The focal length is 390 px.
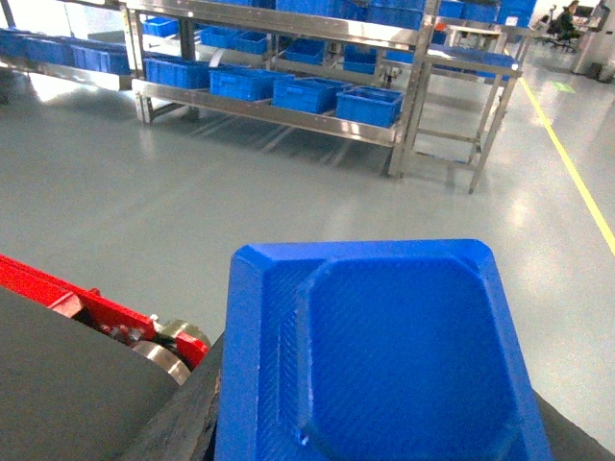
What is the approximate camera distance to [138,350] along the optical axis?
1.284 feet

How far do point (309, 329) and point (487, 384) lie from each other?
0.096ft

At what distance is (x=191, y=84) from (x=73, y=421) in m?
2.691

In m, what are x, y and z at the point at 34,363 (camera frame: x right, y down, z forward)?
(-0.263, 0.115, 0.361)

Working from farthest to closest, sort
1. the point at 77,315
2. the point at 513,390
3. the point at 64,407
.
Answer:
1. the point at 77,315
2. the point at 64,407
3. the point at 513,390

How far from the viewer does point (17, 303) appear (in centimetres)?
41.2

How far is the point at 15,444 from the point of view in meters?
0.304

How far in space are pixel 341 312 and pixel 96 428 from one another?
0.360 m

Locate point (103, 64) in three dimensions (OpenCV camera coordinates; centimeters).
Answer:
(-152.3, -126.2, 276.3)

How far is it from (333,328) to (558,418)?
0.167 ft

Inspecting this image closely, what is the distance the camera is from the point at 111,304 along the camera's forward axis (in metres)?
0.429

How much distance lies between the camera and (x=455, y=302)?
6.5cm

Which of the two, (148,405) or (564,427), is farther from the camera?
(148,405)

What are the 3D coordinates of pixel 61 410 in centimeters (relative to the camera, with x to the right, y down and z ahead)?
(-21.7, 14.6, 33.0)

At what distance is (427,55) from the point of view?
7.300 feet

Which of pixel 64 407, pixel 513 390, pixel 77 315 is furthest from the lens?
pixel 77 315

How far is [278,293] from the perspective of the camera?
0.214 feet

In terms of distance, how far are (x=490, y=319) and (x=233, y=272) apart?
4.4 cm

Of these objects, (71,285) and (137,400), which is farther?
(71,285)

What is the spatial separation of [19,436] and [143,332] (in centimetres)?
12.9

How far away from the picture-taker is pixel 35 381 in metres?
0.347

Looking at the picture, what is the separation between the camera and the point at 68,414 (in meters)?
0.329

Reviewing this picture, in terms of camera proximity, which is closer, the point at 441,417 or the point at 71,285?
the point at 441,417
